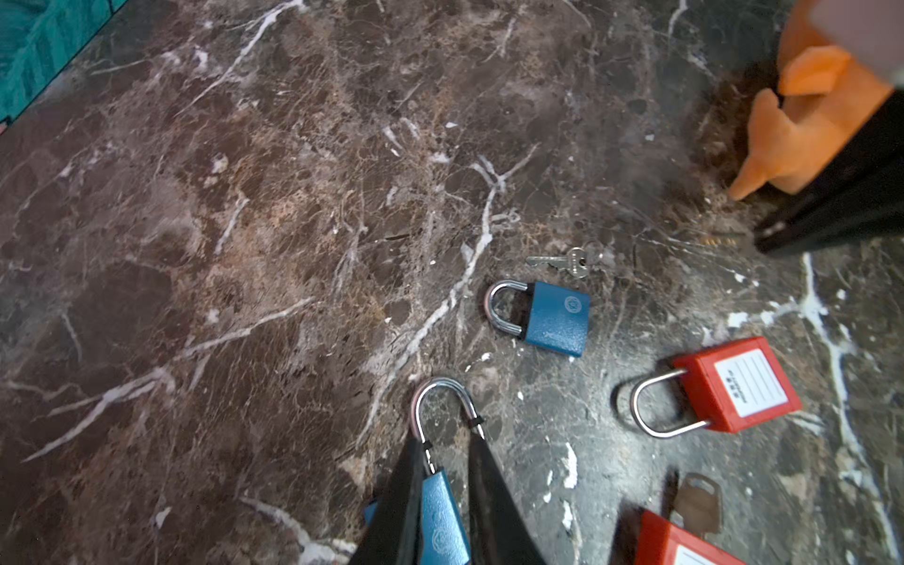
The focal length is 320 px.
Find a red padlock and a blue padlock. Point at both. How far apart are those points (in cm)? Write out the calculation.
Red padlock: at (736, 383), depth ≈ 17.5 cm
Blue padlock: at (560, 307), depth ≈ 19.2 cm
Difference across the image ≈ 9.9 cm
Depth difference = 19.2 - 17.5 = 1.7 cm
Distance = sqrt(difference across the image^2 + depth difference^2) = sqrt(9.9^2 + 1.7^2) = 10.0 cm
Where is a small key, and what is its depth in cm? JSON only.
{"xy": [572, 262], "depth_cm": 21.5}
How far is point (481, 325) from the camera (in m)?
0.20
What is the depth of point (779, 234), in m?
0.15
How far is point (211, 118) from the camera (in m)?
0.25
